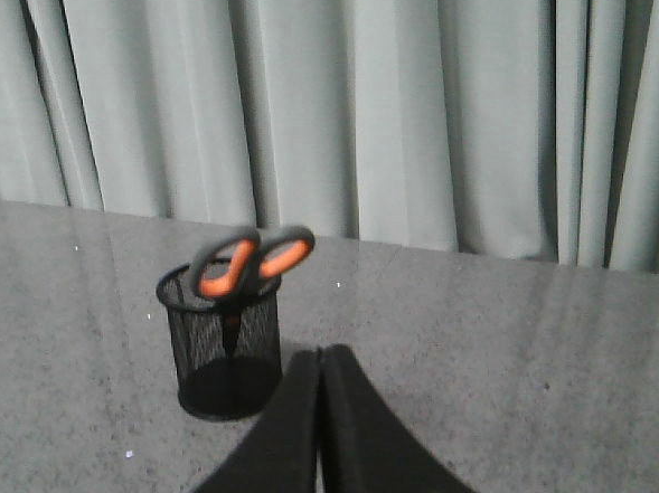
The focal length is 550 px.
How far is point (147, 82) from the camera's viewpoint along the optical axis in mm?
789

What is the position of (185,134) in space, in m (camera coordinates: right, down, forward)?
(-0.210, -0.163, 0.796)

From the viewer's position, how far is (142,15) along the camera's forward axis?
760 mm

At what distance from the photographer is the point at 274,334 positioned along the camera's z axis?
16.05 inches

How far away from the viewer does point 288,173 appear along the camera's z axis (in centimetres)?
72.5

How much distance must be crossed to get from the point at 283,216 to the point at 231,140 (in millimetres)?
125

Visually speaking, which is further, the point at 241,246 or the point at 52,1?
the point at 52,1

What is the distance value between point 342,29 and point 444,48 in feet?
0.41

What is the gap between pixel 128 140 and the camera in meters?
0.80

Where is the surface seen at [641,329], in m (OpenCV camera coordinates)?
(0.280, 0.074, 0.499)

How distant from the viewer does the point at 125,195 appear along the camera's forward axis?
2.770ft

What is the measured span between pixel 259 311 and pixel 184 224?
0.46 metres

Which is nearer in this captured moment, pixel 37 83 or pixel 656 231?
pixel 656 231

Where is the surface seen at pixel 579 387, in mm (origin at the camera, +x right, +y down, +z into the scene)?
(191, 108, 426)

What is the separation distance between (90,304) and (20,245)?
236 mm

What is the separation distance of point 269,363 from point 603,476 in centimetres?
22.9

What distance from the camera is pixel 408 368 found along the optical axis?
45.4 cm

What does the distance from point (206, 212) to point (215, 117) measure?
14.9 cm

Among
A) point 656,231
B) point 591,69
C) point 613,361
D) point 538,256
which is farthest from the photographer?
point 538,256

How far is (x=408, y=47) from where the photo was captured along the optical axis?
1.972 feet

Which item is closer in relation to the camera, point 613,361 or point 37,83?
point 613,361

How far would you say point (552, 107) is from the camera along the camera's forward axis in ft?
2.01

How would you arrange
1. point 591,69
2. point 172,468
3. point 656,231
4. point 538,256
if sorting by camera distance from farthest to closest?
1. point 538,256
2. point 656,231
3. point 591,69
4. point 172,468
